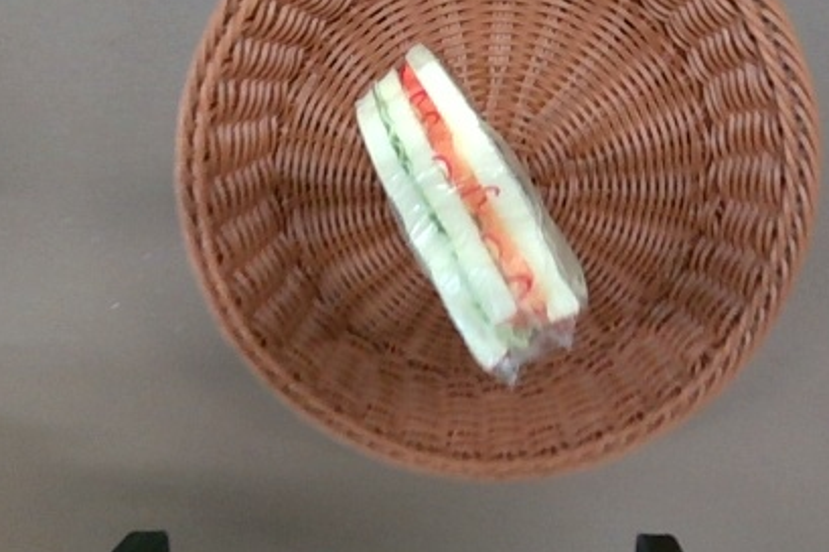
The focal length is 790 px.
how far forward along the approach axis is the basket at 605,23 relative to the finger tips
23.4 centimeters
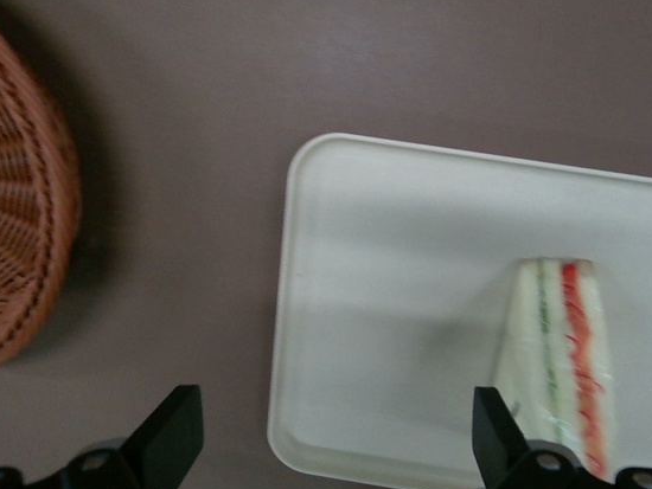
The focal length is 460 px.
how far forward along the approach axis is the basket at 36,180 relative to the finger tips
12.5 centimeters
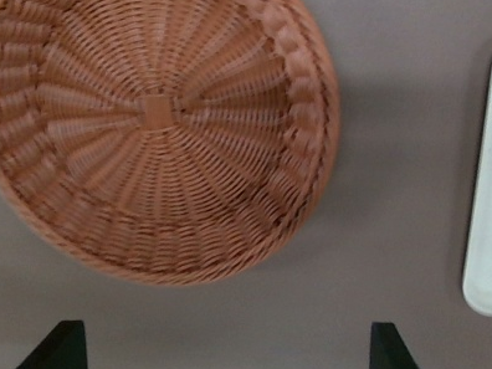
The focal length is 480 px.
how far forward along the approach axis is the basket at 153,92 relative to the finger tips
26.0 centimeters
